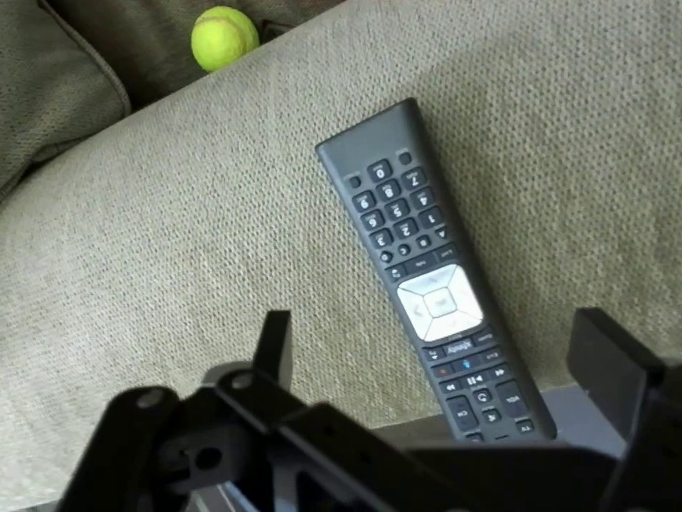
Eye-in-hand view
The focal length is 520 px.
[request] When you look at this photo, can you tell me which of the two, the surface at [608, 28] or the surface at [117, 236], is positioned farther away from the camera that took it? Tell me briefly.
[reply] The surface at [117, 236] is more distant.
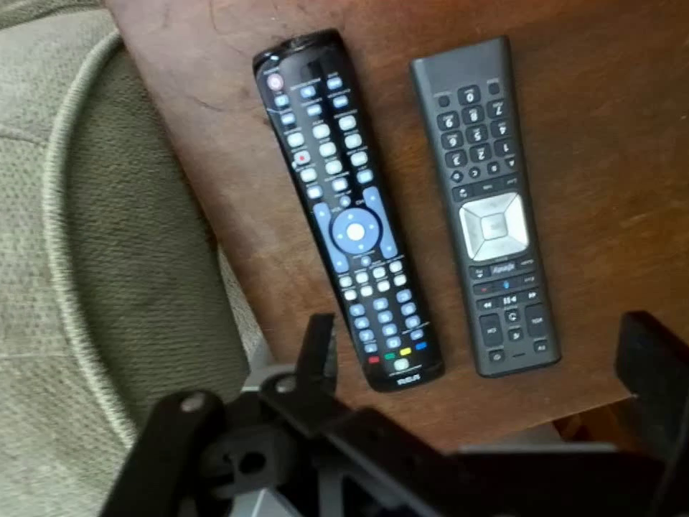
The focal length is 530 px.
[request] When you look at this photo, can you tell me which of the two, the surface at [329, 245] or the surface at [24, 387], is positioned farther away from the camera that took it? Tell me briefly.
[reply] The surface at [329, 245] is more distant.
